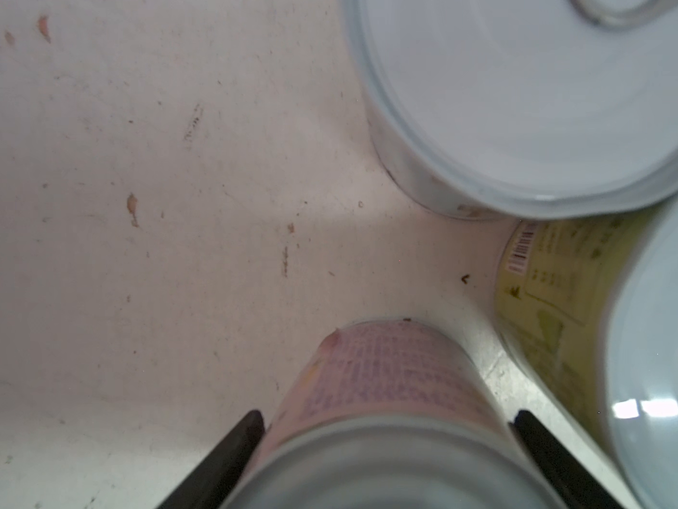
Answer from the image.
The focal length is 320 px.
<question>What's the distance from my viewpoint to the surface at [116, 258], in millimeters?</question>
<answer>About 130 mm.</answer>
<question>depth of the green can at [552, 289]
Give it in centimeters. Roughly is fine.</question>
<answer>About 7 cm.</answer>
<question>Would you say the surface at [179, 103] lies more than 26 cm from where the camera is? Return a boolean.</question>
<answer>False</answer>
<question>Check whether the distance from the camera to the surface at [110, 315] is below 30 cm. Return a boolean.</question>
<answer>True</answer>
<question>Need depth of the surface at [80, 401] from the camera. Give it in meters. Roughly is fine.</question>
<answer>About 0.14 m.</answer>
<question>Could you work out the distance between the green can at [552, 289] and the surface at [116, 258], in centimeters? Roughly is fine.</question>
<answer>About 14 cm.</answer>
